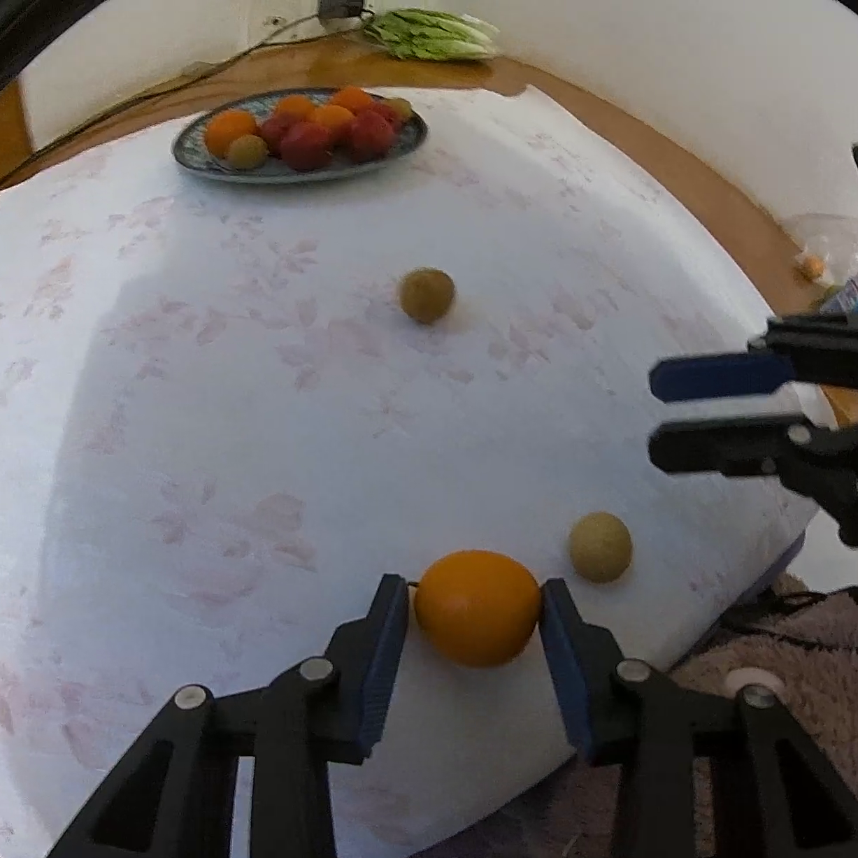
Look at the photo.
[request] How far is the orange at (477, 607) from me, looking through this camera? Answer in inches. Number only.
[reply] 4.2
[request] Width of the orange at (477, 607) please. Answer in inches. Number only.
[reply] 1.3
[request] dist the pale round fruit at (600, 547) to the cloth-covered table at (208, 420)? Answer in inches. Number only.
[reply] 5.6
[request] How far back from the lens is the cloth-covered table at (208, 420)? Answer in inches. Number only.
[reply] 5.2
